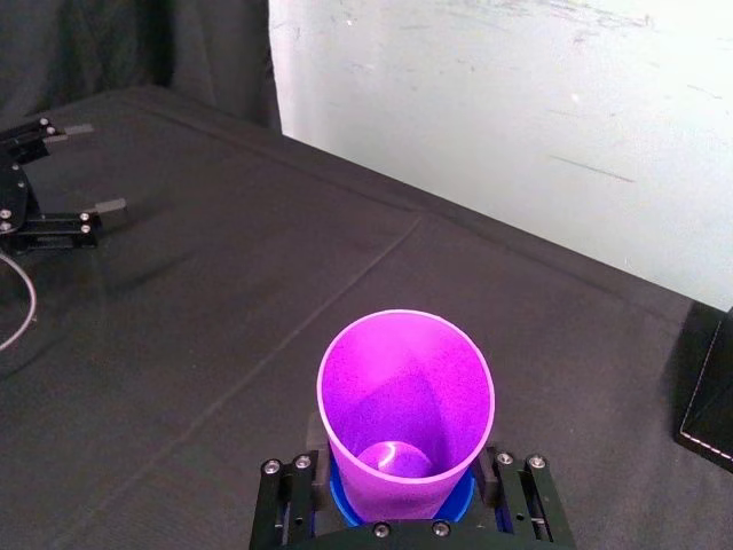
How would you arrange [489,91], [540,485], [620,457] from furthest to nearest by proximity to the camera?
[489,91] > [620,457] > [540,485]

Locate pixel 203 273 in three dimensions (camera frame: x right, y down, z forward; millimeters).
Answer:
(-153, -8, 411)

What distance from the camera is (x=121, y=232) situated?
17.94 inches

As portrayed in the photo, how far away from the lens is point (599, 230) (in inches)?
26.86

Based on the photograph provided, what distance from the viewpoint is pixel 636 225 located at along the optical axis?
641 mm

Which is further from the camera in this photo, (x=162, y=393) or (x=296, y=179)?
(x=296, y=179)

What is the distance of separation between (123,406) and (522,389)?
28.2cm

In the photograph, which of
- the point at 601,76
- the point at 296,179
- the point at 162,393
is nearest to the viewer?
the point at 162,393

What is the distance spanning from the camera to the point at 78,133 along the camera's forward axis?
32.9 centimetres

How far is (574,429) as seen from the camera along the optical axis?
30.0cm

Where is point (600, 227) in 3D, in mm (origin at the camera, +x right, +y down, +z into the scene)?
(347, -83, 678)

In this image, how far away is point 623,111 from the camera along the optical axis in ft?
1.881

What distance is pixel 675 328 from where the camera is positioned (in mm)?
364

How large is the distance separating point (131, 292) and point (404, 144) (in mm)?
584

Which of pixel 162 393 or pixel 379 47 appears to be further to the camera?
pixel 379 47

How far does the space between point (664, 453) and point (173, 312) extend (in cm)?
37.5

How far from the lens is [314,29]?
2.712 feet

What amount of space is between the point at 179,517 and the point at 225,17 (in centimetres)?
76.0

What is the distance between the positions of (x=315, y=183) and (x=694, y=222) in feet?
1.633

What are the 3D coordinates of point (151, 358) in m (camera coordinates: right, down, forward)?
(-0.167, 0.058, 0.342)

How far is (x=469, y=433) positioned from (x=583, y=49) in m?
0.580

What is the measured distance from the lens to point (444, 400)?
0.178 metres

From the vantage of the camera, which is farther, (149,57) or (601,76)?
(149,57)
